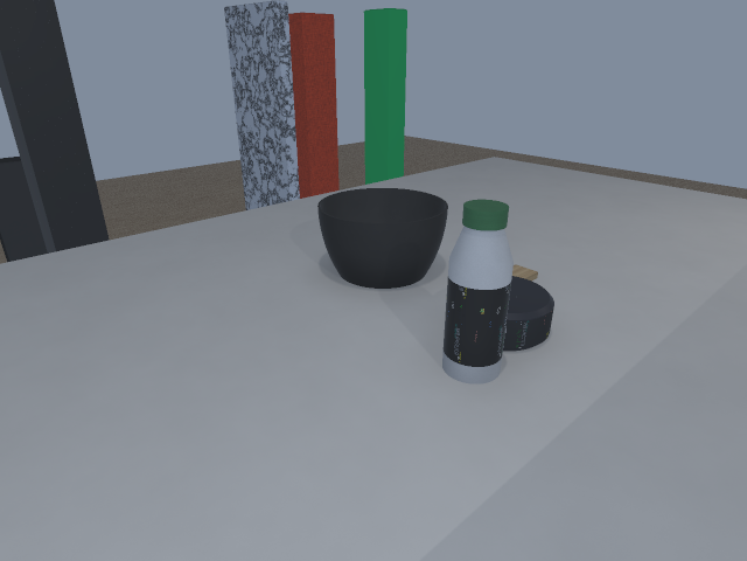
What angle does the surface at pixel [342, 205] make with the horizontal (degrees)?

85

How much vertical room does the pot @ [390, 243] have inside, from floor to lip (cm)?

6.7

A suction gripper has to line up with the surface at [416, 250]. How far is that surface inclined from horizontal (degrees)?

78

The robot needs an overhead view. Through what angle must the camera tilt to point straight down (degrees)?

66

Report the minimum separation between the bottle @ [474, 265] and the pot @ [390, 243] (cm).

11.1

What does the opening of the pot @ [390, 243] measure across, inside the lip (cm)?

13.3

